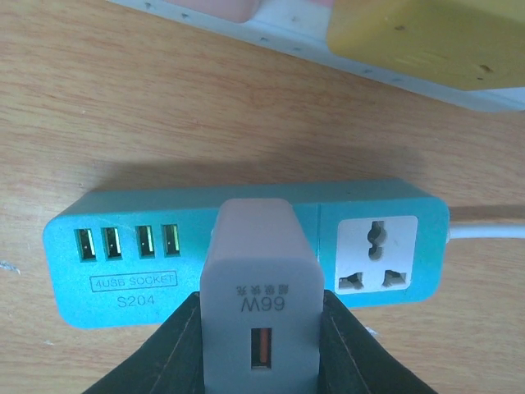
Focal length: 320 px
[request] Using a depth slice that isolates whichever of the long white power strip seen at 289,26 and the white adapter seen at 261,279 is nearer, would the slice contain the white adapter?
(a) no (b) yes
[reply] b
[request] Subtracting the camera distance of the long white power strip seen at 289,26 from that of the white adapter, is the result positive or negative?
(a) positive (b) negative
[reply] b
[request] If the gripper visits the teal power strip seen at 126,250 and then comes home, is the homeward part of the trip rightward as seen from the wrist camera?
(a) yes (b) no
[reply] a
[request] If this photo were flipped top-to-bottom, would the long white power strip seen at 289,26 appear to the left or right of the teal power strip seen at 126,250?
(a) right (b) left
[reply] a
